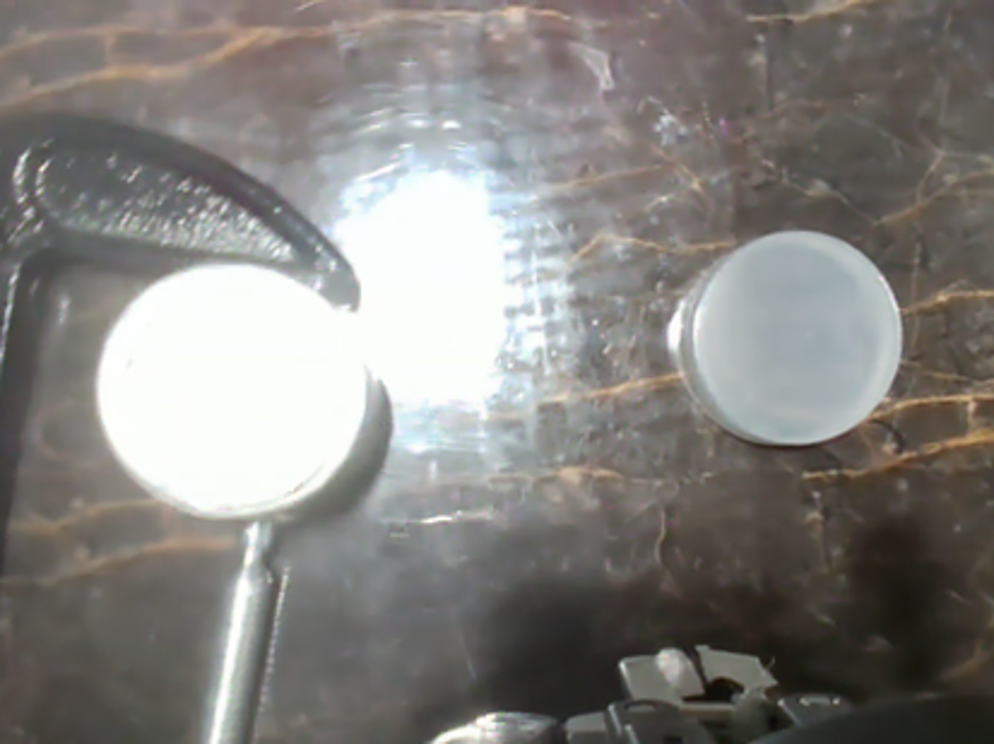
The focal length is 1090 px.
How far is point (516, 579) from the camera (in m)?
0.347
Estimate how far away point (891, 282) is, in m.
0.351
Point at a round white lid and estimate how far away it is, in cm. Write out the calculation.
Position in the image: (793, 340)
Opposite edges: (715, 419), (871, 262)
Size in the image = √((871 - 715)² + (419 - 262)²) = 221 px
True size ≈ 6.7 cm
Depth = focal length · true size / size in the image = 1090 · 6.7 / 221 = 33.0 cm
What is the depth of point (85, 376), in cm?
34.2
